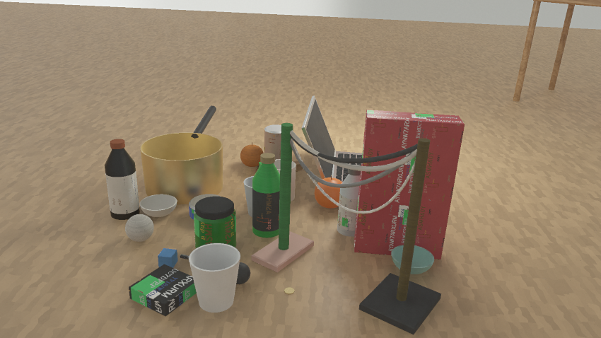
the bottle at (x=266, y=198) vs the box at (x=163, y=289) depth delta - 18.1cm
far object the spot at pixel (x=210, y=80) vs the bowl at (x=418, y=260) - the spot at pixel (x=210, y=80)
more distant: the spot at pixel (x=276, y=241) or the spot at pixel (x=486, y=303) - the spot at pixel (x=276, y=241)
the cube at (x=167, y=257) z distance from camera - 93.5cm
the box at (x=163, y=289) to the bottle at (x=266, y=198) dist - 28.3cm
